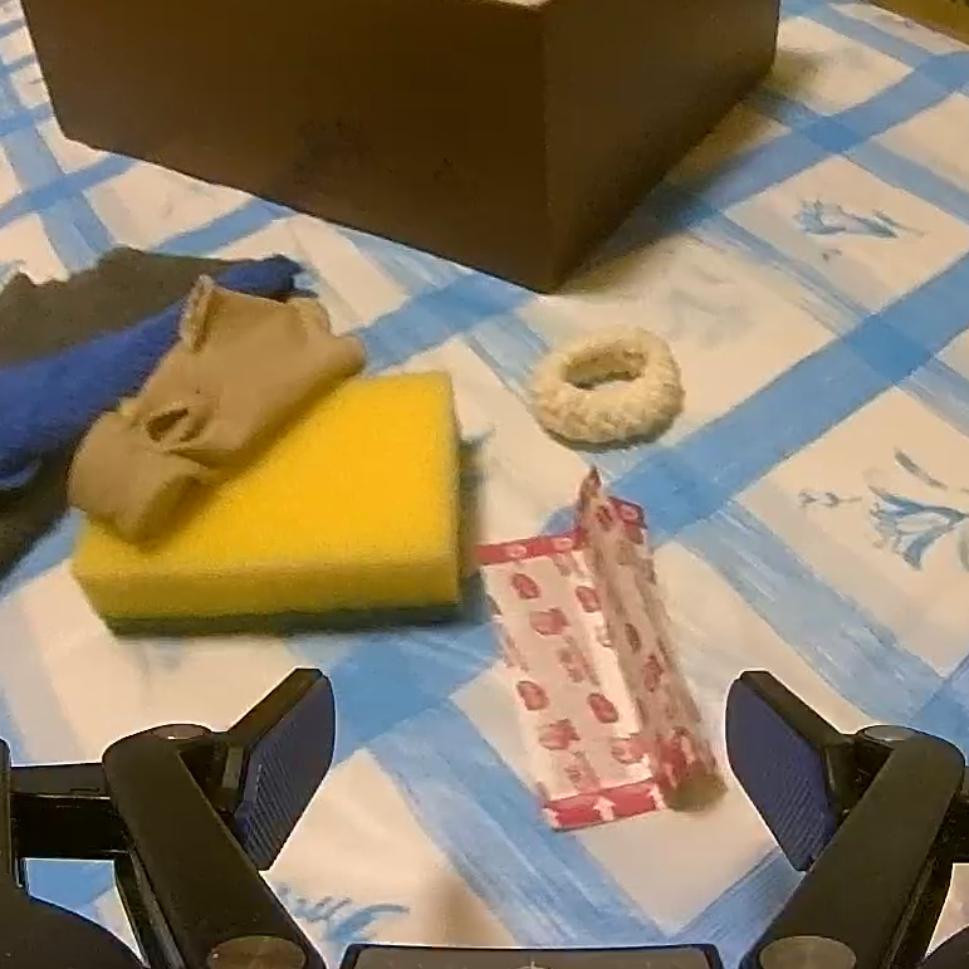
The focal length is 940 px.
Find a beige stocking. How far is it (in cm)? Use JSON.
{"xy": [206, 399], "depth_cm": 26.0}
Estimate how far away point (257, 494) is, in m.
0.254
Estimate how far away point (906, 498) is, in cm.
28.1
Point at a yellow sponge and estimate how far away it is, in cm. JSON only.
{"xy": [308, 524], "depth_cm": 24.7}
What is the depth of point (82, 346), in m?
0.311
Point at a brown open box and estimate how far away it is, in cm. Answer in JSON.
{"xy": [406, 96], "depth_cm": 32.1}
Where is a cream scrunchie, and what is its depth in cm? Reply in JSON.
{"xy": [607, 385], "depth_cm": 31.8}
